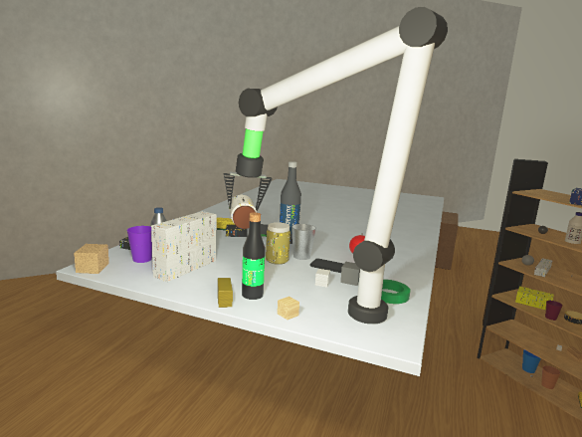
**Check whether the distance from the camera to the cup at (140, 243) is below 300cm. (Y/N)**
Y

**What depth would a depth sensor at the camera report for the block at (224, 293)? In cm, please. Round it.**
Around 109cm

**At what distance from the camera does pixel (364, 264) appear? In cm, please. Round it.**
Around 105cm

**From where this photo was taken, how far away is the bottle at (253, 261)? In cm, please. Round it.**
Around 113cm

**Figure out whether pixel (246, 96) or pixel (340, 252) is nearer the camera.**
Pixel (246, 96)

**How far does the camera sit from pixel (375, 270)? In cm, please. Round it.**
Around 104cm

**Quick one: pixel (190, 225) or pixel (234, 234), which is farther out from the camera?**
Pixel (234, 234)

